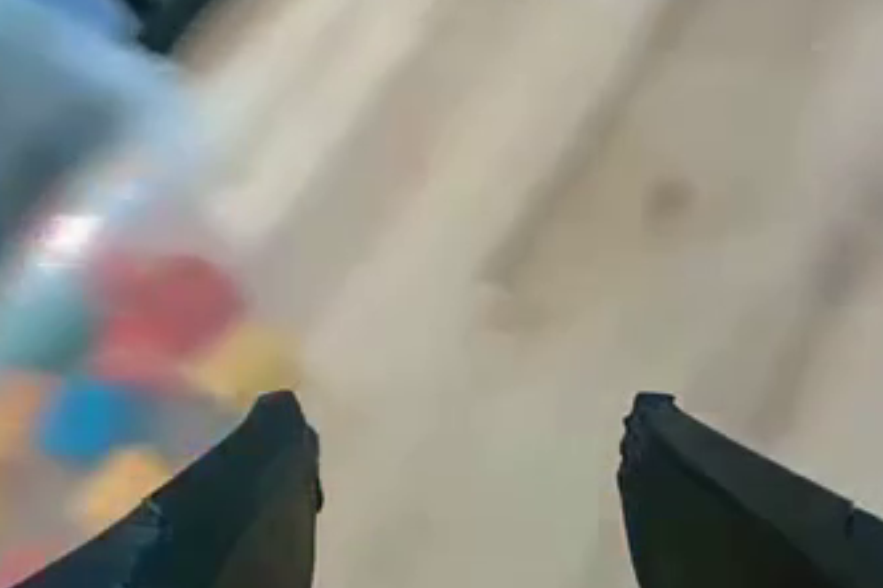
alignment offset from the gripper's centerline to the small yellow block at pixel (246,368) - left 0.068 m and down 0.090 m
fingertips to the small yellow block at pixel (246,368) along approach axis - 0.205 m
